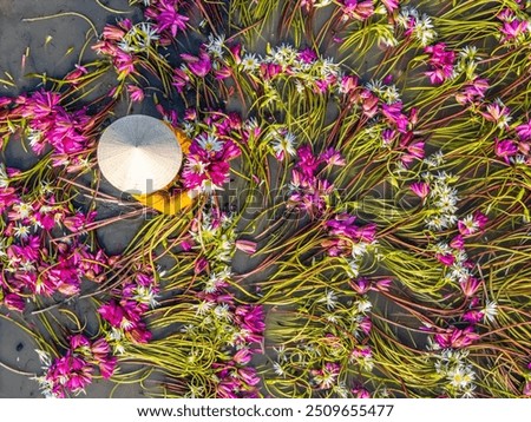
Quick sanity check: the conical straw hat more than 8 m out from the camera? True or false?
False
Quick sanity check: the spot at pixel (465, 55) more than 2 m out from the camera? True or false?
True
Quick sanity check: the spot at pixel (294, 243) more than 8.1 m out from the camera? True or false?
False
